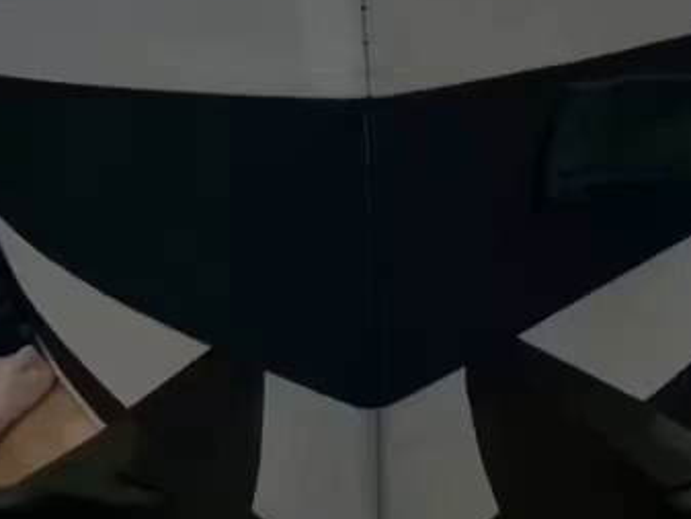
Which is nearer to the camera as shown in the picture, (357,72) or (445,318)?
(357,72)

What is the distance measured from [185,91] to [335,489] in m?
0.072

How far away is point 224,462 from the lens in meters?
0.077

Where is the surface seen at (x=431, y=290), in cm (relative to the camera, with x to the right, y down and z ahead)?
(1.3, 0.5, 10.0)

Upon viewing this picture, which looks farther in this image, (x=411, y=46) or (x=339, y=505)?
(x=339, y=505)

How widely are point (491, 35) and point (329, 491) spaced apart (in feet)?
0.264

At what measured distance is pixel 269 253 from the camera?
0.106m

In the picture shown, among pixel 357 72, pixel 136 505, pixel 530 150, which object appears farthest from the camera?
pixel 530 150

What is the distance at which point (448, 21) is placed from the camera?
3.28 inches

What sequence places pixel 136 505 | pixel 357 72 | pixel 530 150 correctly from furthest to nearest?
pixel 530 150 → pixel 357 72 → pixel 136 505

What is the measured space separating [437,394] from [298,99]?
0.173ft

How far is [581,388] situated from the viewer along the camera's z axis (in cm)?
8.3

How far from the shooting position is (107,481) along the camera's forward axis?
5.7 centimetres

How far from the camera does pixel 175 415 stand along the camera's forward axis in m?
0.072

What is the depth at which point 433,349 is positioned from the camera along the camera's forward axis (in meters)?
0.105

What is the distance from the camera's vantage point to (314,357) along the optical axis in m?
0.108

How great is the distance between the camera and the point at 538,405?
82 mm

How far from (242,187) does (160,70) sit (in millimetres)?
24

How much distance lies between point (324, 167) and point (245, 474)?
0.043 m

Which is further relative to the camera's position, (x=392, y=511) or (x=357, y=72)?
(x=392, y=511)

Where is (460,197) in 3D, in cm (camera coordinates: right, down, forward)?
(1.6, -0.9, 9.7)

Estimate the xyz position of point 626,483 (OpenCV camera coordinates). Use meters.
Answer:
(0.027, 0.021, 0.065)

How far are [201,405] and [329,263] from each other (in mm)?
31
